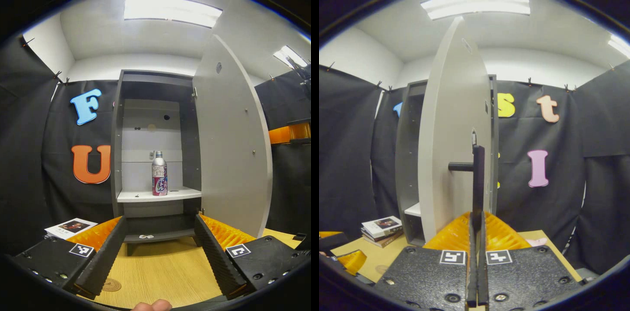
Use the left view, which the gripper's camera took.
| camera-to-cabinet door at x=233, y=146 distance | 31.9 cm |
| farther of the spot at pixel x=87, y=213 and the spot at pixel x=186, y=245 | the spot at pixel x=87, y=213 |
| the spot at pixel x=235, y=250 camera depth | 6.1 cm |
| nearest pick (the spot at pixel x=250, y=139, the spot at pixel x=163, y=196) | the spot at pixel x=250, y=139 |
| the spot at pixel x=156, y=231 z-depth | 51.1 cm |
